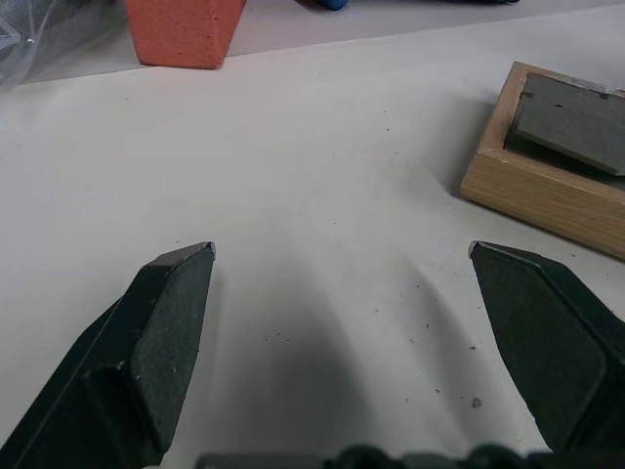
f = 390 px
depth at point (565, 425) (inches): 2.6
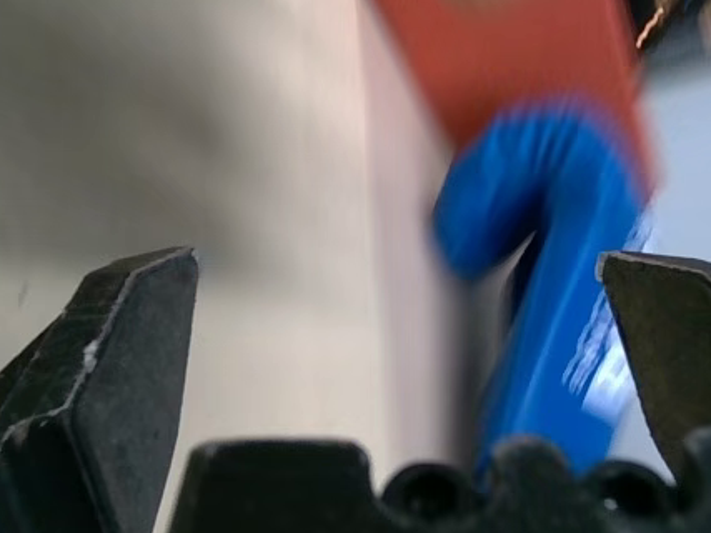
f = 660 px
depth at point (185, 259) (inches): 3.8
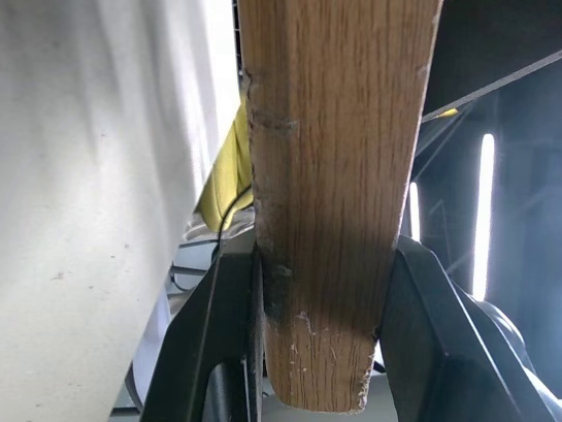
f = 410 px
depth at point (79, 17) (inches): 6.5
